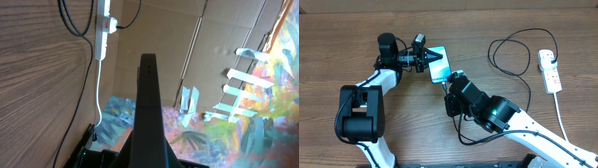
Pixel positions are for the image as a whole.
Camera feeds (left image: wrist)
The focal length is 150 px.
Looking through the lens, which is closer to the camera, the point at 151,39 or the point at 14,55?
the point at 14,55

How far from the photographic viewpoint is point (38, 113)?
285 mm

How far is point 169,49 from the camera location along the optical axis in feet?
3.077

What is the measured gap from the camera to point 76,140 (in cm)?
51.1

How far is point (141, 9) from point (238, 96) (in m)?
0.860

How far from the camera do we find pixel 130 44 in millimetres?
927

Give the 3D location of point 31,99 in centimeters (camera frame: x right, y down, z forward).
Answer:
(-20.4, 2.6, 25.9)

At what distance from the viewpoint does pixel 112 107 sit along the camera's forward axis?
111.0 centimetres

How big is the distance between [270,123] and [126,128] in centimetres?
109.7

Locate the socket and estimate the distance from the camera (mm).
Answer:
(104, 28), 480 mm

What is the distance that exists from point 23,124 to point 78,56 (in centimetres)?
21.3

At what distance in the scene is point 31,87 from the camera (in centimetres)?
25.5

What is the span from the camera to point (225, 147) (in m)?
1.236

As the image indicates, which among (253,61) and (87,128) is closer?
(87,128)

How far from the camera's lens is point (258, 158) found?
1.279 metres

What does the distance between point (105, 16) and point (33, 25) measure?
0.897 feet

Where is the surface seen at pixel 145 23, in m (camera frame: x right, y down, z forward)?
(-0.025, -0.353, 0.880)

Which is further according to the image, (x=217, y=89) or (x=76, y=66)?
(x=217, y=89)
